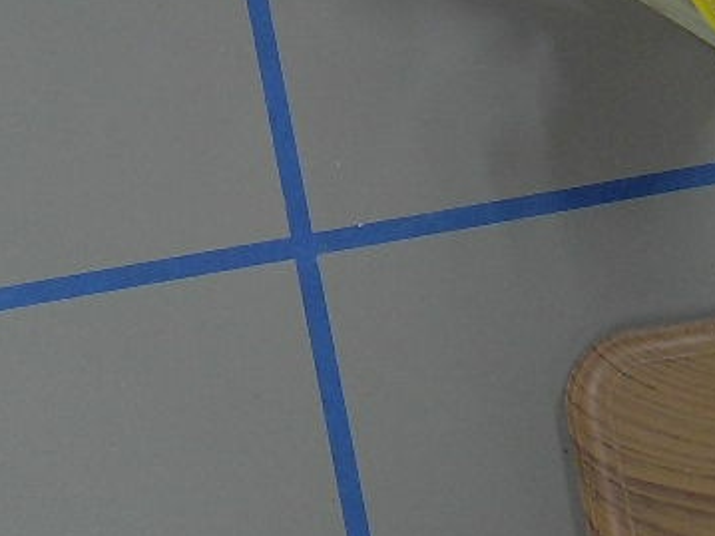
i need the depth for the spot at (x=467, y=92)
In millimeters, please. About 433 millimeters from the camera.
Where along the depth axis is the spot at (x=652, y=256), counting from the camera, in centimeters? It's roughly 43.6 centimeters from the lens.
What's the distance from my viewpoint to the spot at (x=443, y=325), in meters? 0.418 meters, roughly.
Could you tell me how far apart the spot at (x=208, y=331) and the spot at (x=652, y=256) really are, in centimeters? Somewhere around 20.5 centimeters.
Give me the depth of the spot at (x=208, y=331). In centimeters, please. The spot at (x=208, y=331) sits about 40.4 centimeters away.
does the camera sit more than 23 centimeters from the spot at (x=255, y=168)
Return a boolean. True
